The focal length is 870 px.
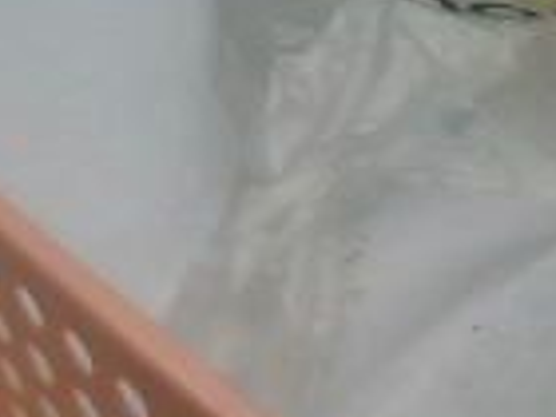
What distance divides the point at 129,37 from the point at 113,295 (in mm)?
243

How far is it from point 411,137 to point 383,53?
5.3 cm

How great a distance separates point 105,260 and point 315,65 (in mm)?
129

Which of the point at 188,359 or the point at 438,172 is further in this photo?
the point at 438,172

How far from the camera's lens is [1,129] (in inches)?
12.40

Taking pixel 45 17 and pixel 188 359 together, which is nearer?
pixel 188 359

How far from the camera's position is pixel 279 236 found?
275mm

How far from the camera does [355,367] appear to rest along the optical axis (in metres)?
0.236

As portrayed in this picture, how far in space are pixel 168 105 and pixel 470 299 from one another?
13.9cm

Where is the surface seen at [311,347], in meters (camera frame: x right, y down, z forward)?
(0.009, 0.039, 0.241)

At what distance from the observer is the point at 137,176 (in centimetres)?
29.7

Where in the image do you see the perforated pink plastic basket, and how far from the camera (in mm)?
(113, 415), 150 mm

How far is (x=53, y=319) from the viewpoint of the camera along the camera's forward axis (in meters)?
0.152

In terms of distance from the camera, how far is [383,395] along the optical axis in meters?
0.228

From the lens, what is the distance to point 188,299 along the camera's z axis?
0.833 ft

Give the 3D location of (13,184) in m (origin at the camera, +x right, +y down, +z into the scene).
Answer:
(-0.088, -0.007, 0.292)

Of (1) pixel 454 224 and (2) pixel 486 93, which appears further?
(2) pixel 486 93

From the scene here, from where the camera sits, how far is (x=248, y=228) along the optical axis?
0.277 meters
